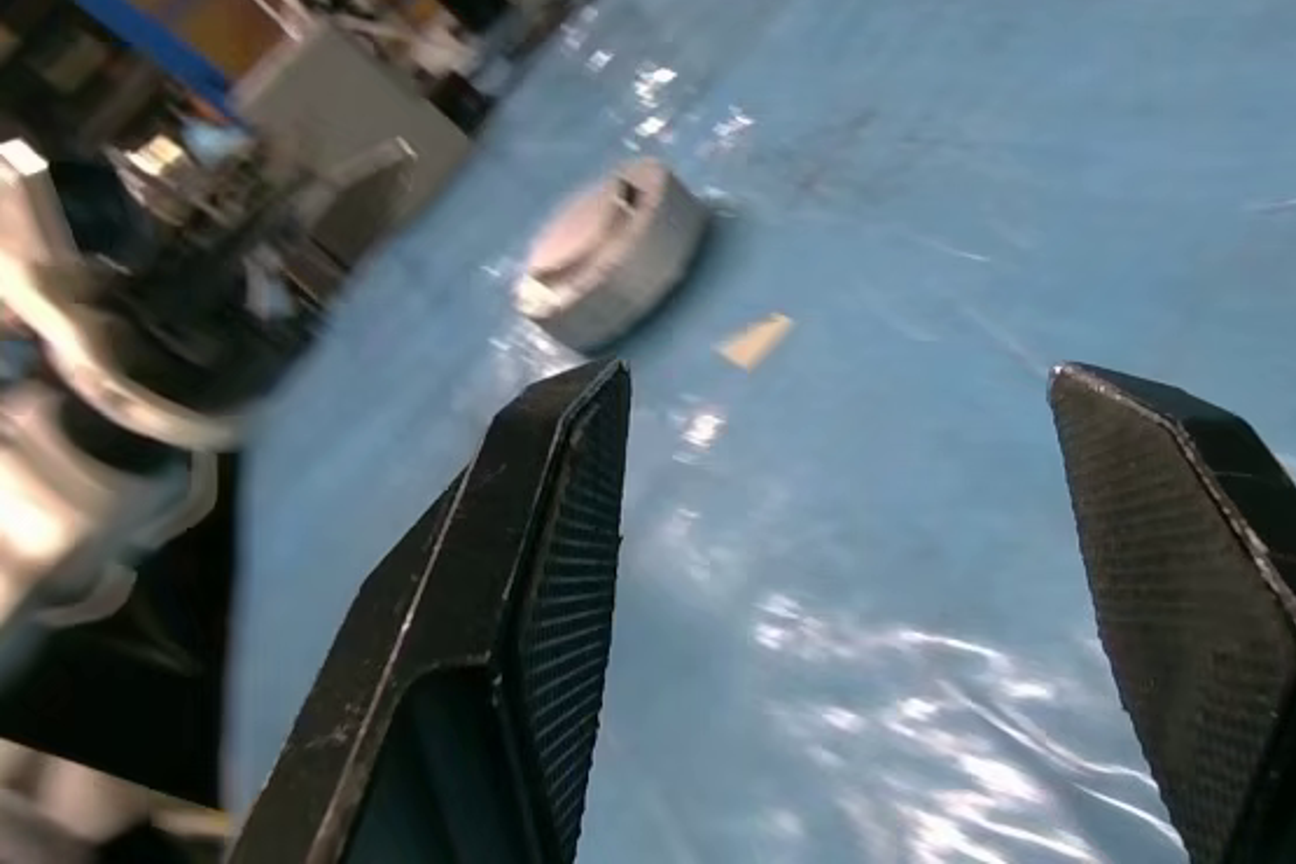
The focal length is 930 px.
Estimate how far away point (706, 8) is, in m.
0.669
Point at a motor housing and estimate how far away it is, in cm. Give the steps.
Pixel: (612, 253)
Opposite edges: (539, 325), (681, 183)
Size in pixels = √((681 - 539)² + (325 - 183)²) = 201 px
Real size ≈ 8.7 cm
Distance from the camera = focal length × real size / size in pixels = 930 × 8.7 / 201 = 40.3 cm
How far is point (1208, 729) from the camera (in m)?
0.070
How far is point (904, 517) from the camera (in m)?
0.236
